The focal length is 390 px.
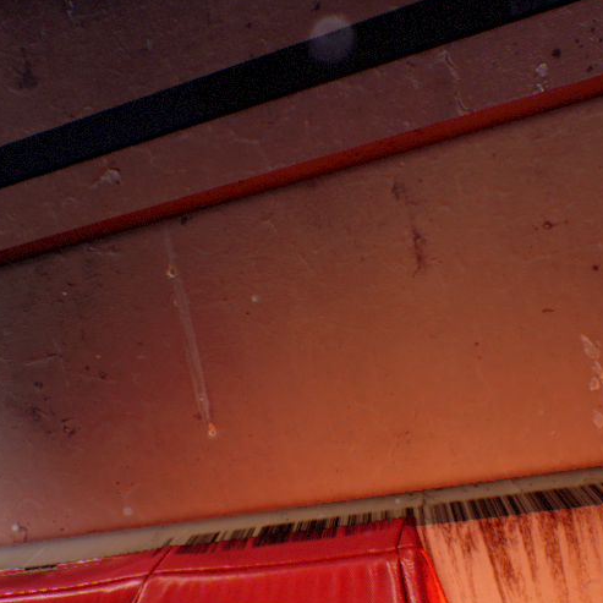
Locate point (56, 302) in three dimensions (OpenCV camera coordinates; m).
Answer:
(-1.34, 0.02, 2.26)

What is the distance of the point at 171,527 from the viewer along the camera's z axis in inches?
85.7

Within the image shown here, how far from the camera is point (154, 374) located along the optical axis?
2.17 meters

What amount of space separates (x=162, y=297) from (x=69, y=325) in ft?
1.93

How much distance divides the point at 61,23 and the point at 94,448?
2090 millimetres

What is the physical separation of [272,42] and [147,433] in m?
2.01

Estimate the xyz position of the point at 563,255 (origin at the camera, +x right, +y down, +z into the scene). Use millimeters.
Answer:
(1181, -206, 1700)

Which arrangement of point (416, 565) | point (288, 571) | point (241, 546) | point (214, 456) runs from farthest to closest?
point (214, 456), point (241, 546), point (288, 571), point (416, 565)

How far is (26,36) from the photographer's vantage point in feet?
6.04

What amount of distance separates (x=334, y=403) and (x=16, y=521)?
2.15m

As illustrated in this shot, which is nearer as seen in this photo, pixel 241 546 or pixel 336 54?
pixel 336 54

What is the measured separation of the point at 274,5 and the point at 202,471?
2.22m

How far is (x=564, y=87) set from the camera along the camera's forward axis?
56.0 inches

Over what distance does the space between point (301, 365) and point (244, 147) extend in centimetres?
104

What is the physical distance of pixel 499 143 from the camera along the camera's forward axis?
1.72m

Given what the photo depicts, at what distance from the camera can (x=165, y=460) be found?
221cm

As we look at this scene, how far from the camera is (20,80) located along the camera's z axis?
6.12 feet

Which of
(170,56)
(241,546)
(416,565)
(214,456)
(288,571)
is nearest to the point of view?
(416,565)

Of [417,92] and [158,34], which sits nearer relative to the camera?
[417,92]

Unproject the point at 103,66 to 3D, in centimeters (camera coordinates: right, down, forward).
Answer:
(-83, -99, 178)

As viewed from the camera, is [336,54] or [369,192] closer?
[336,54]

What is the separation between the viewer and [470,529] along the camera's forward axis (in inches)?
63.2

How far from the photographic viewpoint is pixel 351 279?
6.26 feet
